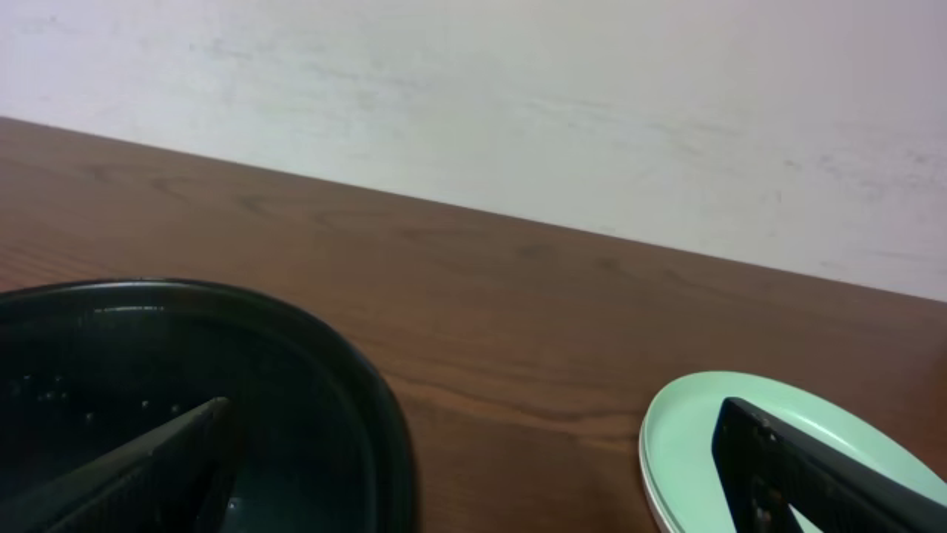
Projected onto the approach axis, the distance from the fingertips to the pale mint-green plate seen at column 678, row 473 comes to 0.15 m.
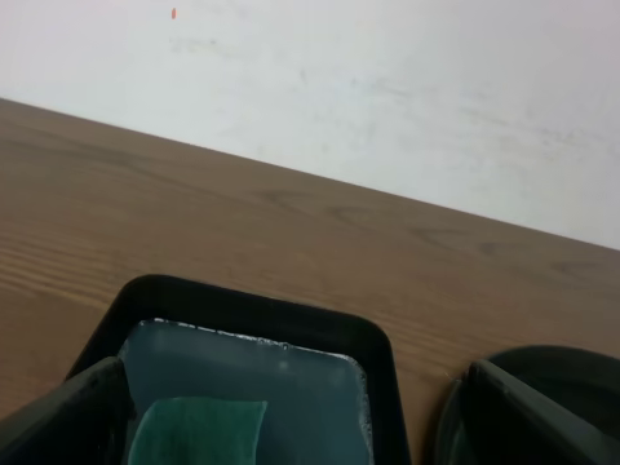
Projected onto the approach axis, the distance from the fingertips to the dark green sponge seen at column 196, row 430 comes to 0.08 m.
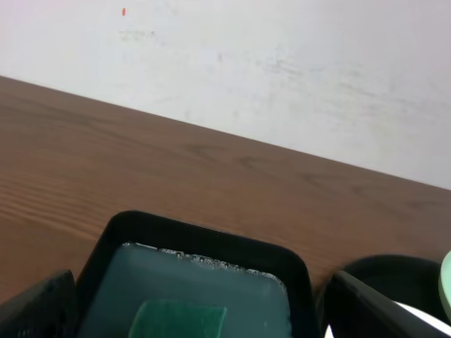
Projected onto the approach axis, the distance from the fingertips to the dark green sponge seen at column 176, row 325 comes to 0.09 m.
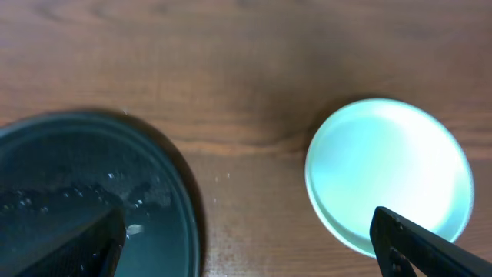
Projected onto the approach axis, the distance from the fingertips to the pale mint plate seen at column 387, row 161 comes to 0.21 m.
